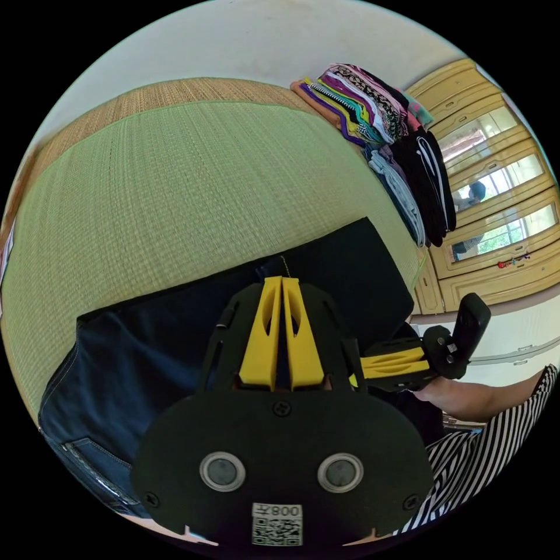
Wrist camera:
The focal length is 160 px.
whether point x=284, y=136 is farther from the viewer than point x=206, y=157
Yes
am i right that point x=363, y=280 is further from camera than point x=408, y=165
No
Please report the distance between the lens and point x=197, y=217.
I'd say 222 millimeters.
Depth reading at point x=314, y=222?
It's roughly 321 millimeters from the lens.
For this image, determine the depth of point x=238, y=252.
Close to 243 millimeters.
